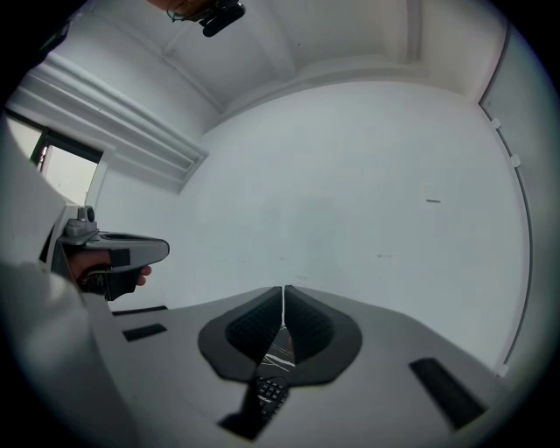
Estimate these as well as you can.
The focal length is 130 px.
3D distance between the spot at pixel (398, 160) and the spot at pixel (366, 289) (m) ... 0.654
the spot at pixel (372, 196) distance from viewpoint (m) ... 0.552
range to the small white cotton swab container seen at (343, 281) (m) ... can't see any small white cotton swab container
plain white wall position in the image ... (350, 202)
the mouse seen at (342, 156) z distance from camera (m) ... not visible
